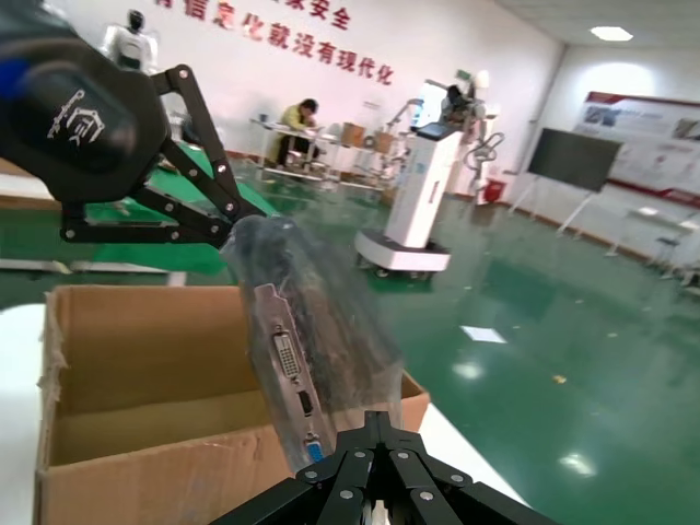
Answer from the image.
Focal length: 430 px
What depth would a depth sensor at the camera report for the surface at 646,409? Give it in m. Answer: 2.41
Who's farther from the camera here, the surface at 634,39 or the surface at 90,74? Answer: surface at 634,39
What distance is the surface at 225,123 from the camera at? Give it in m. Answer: 5.93
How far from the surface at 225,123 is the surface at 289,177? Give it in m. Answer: 1.18
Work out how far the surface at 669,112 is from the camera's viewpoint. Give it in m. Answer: 5.66
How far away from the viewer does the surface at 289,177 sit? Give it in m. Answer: 5.89
